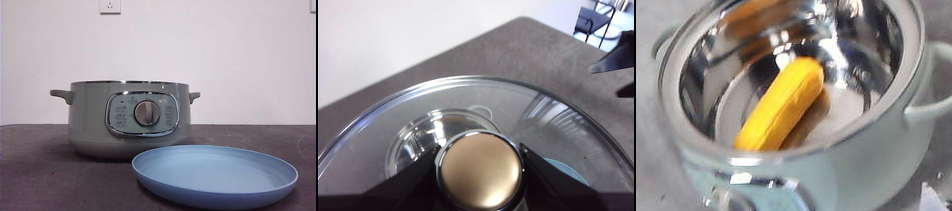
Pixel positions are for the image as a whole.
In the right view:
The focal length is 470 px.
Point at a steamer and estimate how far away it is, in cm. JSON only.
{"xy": [839, 160], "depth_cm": 34.8}
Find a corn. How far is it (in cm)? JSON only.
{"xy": [782, 105], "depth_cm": 44.2}
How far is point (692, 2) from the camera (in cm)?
73.3
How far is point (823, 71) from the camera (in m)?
0.508
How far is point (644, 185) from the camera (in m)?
0.539
